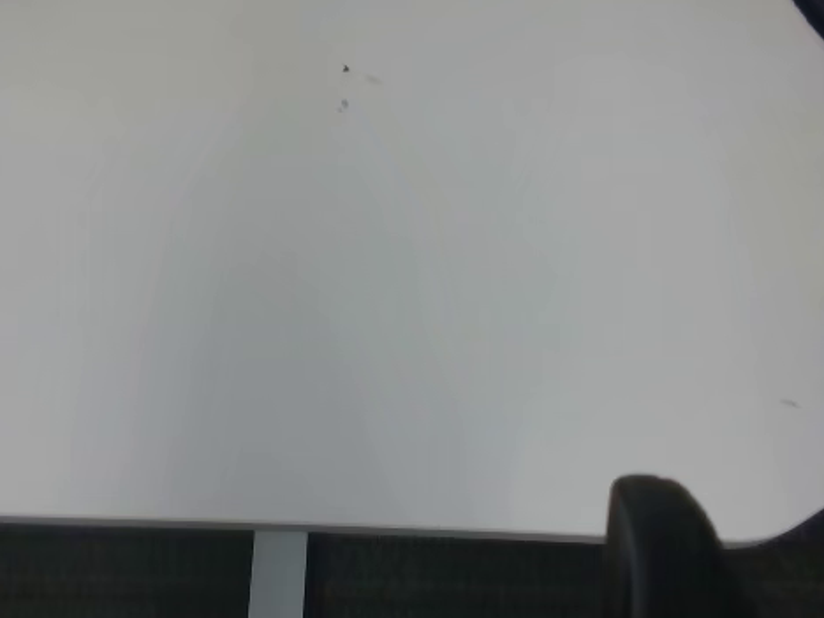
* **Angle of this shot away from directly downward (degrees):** 23
